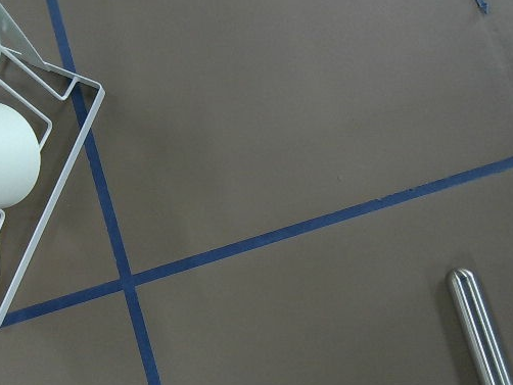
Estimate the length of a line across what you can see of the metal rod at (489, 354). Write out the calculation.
Actual span ≈ 2.3 cm
Edge pixels: (473, 359), (500, 351)
Span in pixels = √((500 - 473)² + (359 - 351)²) = 28 px
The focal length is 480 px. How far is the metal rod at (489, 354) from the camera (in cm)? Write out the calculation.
Depth = focal length · actual span / span in pixels = 480 · 2.3 / 28 = 39.4 cm
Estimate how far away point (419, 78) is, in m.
0.453
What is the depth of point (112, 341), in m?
0.396
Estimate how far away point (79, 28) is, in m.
0.443
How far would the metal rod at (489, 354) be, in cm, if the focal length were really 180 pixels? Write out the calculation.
Depth = focal length · actual span / span in pixels = 180 · 2.3 / 28 = 14.8 cm
